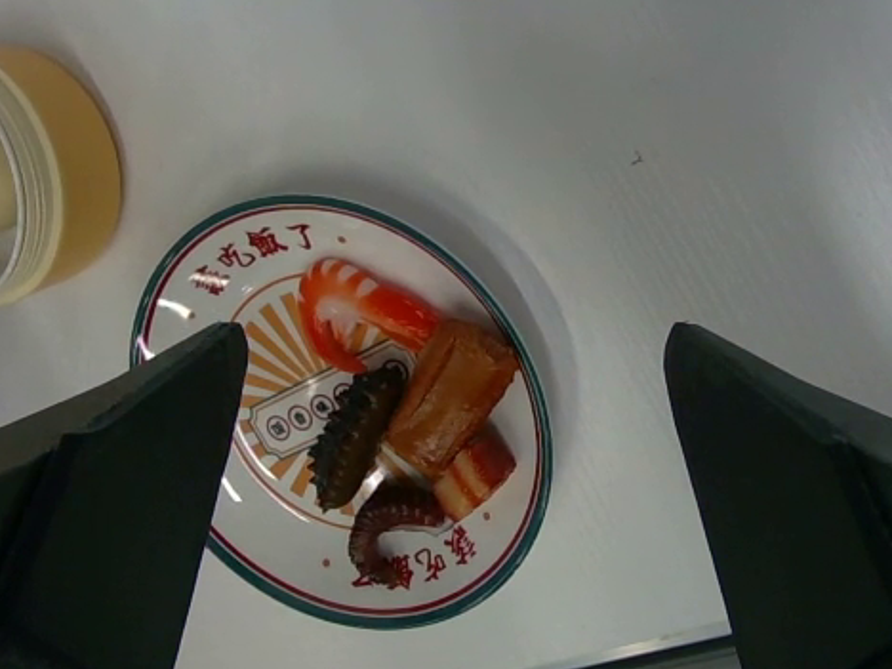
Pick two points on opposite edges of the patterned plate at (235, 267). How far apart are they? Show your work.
Physical size ≈ 19.6 cm
Edge pixels: (265, 200), (439, 620)
Apparent size = √((439 - 265)² + (620 - 200)²) = 455 px
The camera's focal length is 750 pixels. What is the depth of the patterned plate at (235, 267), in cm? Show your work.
Distance = focal length · physical size / apparent size = 750 · 19.6 / 455 = 32.3 cm
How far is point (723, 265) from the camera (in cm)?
27.1
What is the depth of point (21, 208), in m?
0.299
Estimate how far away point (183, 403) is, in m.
0.117
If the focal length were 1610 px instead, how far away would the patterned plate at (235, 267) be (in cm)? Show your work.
Distance = focal length · physical size / apparent size = 1610 · 19.6 / 455 = 69.4 cm
